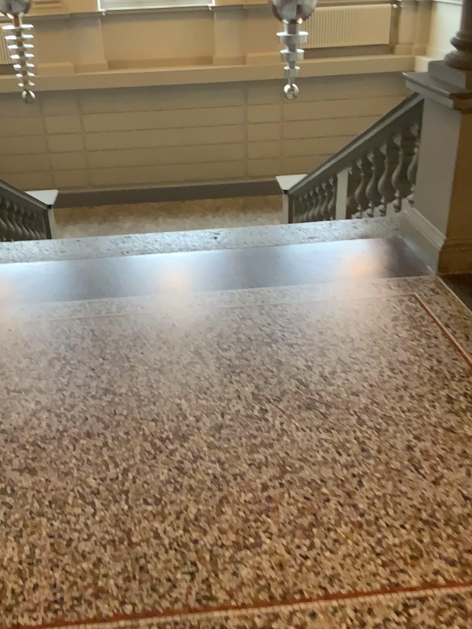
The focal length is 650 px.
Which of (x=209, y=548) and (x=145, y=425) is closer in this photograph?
(x=209, y=548)

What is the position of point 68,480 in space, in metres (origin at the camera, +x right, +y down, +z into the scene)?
(-0.54, 0.53, 2.10)

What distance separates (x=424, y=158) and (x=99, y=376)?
2.51m

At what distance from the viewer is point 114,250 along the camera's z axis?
381 cm

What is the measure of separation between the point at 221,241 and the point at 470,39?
170 cm

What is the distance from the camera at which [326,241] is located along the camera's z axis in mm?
3844

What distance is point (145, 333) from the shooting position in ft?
9.60

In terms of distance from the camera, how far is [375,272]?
346 cm

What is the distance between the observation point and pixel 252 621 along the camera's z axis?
1.66m

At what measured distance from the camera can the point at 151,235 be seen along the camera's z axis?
4.03 m

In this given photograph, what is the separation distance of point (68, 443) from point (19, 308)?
1.12m

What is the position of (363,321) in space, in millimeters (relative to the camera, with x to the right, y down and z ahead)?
(579, 29, 3000)

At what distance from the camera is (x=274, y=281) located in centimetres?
339

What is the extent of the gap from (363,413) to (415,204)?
2154 millimetres

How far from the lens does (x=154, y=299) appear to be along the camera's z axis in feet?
10.6

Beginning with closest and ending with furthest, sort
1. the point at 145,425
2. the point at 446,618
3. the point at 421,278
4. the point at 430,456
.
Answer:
the point at 446,618 < the point at 430,456 < the point at 145,425 < the point at 421,278

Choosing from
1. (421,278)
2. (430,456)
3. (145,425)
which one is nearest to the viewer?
(430,456)

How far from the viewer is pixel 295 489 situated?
6.73ft

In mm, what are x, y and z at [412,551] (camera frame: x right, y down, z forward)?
(480, 644, 1840)

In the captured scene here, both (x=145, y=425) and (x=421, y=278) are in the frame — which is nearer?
(x=145, y=425)

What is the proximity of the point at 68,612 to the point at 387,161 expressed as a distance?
12.7ft

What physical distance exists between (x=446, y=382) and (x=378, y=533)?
0.84 metres

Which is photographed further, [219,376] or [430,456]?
[219,376]
